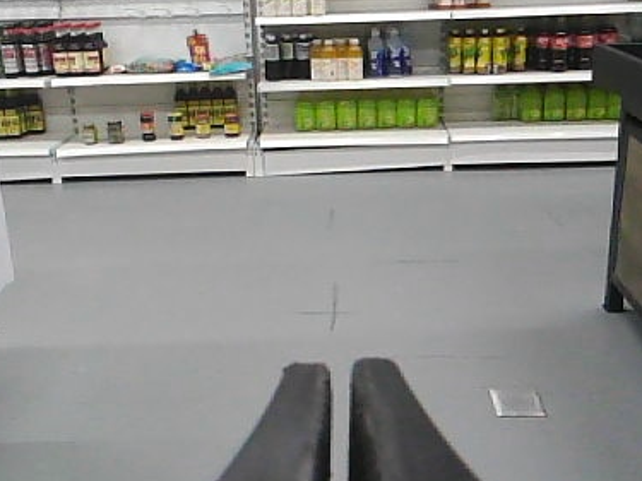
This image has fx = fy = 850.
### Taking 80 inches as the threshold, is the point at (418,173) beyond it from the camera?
yes

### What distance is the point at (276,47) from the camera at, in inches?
153.9

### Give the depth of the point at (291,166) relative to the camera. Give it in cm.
394.5

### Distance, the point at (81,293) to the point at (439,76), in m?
1.996

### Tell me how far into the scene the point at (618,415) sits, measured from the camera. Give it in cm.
192.3

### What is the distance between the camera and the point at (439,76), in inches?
153.3

